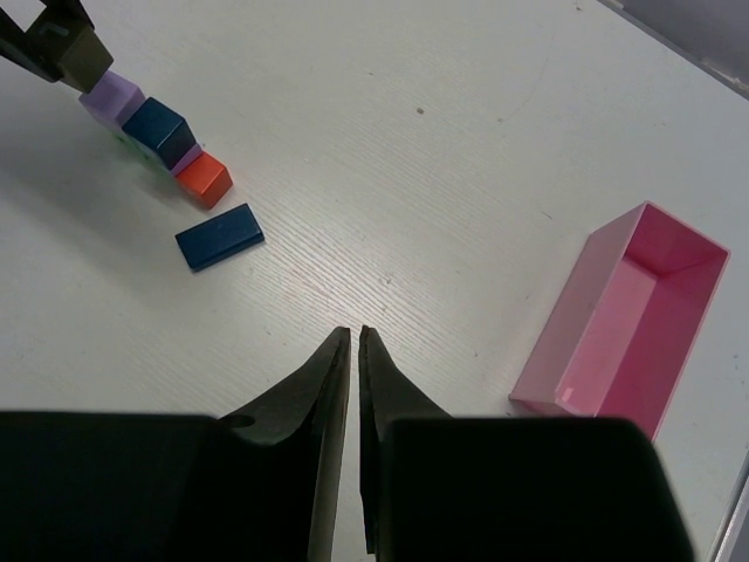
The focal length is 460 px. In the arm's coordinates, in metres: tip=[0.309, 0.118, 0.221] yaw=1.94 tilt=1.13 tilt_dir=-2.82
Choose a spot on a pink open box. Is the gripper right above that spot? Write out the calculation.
Pink open box: pixel (632, 317)
Spot straight below the gripper: (335, 374)
Offset right in the picture ≈ 0.251 m
Offset up in the picture ≈ 0.051 m
Picture right, in the arm's axes = (cos(yaw), sin(yaw)) = (cos(1.94), sin(1.94)) = (-0.361, 0.933)
Picture up, in the arm's axes = (-sin(yaw), cos(yaw)) = (-0.933, -0.361)
Move = offset right × picture right + offset up × picture up = 0.251 × (-0.361, 0.933) + 0.051 × (-0.933, -0.361) = (-0.138, 0.216) m
New position = tip + move = (0.309, 0.118) + (-0.138, 0.216) = (0.171, 0.334) m
Distance to move = √((-0.138)² + 0.216²) = 0.256 m
Lined up (within 0.02 m)? 0.256 ≥ 0.02, so no
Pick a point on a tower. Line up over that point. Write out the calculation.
Tower: pixel (158, 130)
Spot straight below the gripper: (335, 374)
Offset right in the picture ≈ -0.122 m
Offset up in the picture ≈ 0.149 m
Picture right, in the arm's axes = (cos(yaw), sin(yaw)) = (cos(1.94), sin(1.94)) = (-0.361, 0.933)
Picture up, in the arm's axes = (-sin(yaw), cos(yaw)) = (-0.933, -0.361)
Move = offset right × picture right + offset up × picture up = -0.122 × (-0.361, 0.933) + 0.149 × (-0.933, -0.361) = (-0.095, -0.168) m
New position = tip + move = (0.309, 0.118) + (-0.095, -0.168) = (0.214, -0.050) m
Distance to move = √((-0.095)² + (-0.168)²) = 0.193 m
Lined up before the move (within 0.02 m)? 0.193 ≥ 0.02, so no
